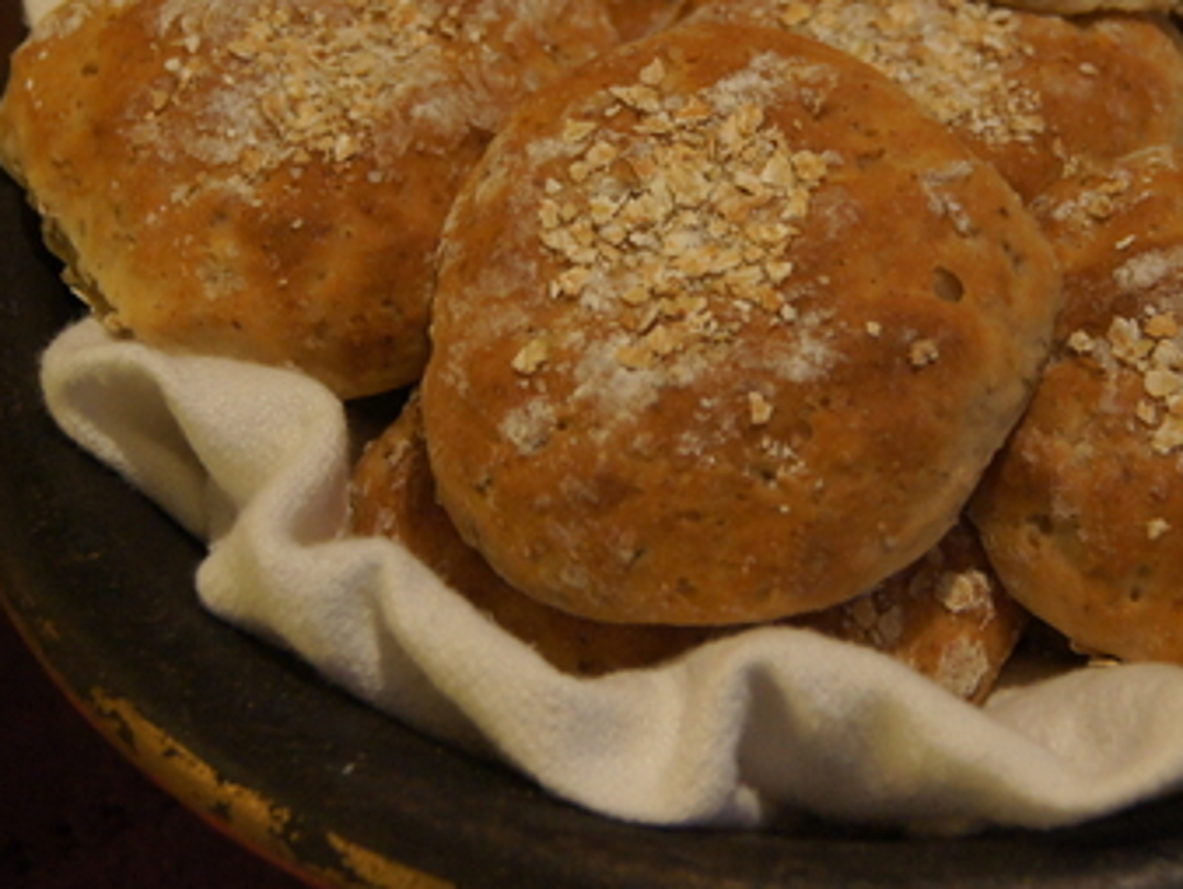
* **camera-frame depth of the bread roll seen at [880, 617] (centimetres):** 28.6
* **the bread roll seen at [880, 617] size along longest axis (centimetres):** 9.0
